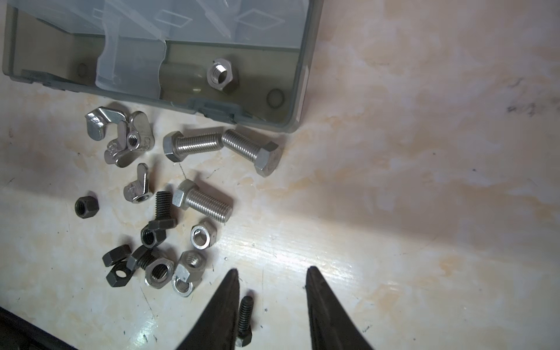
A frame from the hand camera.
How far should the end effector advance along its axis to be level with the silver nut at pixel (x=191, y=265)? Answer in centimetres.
Approximately 6.7 cm
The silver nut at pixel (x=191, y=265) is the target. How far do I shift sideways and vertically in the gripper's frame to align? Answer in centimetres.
Left by 8.1 cm / down by 7.2 cm
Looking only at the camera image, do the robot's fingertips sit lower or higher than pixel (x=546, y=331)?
Higher
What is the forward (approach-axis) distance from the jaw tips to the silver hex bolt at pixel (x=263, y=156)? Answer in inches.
Approximately 3.0 in
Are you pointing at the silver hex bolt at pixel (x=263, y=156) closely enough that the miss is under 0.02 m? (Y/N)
N
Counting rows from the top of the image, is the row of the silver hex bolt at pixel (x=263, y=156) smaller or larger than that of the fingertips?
Smaller
